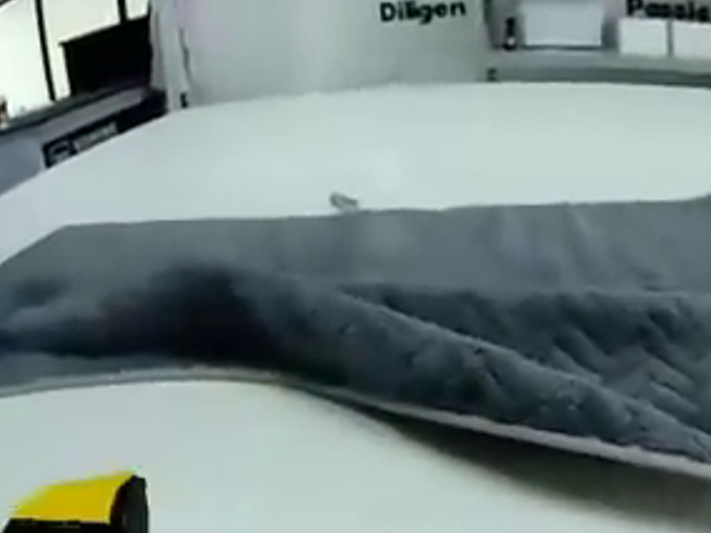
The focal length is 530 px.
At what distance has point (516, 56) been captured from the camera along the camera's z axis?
2.066 metres

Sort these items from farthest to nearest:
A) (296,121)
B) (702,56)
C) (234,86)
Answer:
(234,86)
(702,56)
(296,121)

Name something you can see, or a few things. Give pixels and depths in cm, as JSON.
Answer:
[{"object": "towel", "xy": [476, 311], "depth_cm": 27.0}]

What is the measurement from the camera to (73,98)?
2.549 meters

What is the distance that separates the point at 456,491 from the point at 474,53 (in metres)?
2.693

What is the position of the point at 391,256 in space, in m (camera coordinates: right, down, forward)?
(0.025, -0.007, 0.362)

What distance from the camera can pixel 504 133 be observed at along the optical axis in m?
0.658

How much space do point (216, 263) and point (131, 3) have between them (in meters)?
4.010

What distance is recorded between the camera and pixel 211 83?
109.00 inches

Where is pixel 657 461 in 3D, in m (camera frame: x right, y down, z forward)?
(0.105, 0.071, 0.157)

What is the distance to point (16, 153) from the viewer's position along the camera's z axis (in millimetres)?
2108

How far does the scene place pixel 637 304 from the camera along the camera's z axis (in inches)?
9.88

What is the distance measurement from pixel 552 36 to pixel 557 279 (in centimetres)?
221.5

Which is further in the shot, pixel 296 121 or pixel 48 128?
pixel 48 128

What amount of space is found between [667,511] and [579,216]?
260 mm

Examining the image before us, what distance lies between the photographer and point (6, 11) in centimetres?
369.4

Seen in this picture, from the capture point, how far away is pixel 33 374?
293 mm

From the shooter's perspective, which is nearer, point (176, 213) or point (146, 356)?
point (146, 356)
